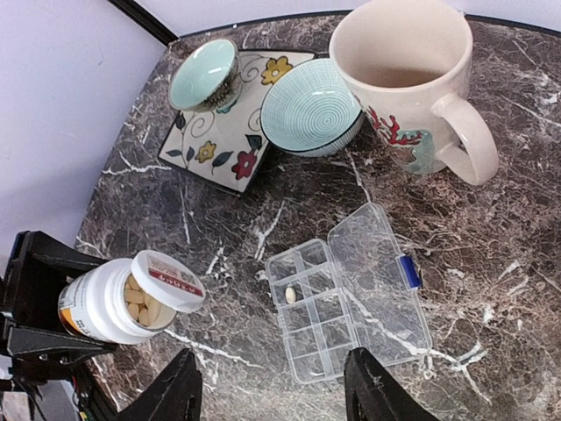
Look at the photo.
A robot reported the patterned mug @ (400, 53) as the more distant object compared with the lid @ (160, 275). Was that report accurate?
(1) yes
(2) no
1
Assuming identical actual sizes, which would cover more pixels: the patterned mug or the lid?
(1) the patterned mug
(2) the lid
2
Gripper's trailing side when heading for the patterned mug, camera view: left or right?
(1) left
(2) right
1
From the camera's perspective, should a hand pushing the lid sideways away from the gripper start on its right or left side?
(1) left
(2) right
2
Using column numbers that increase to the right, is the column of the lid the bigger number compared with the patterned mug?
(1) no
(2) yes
1
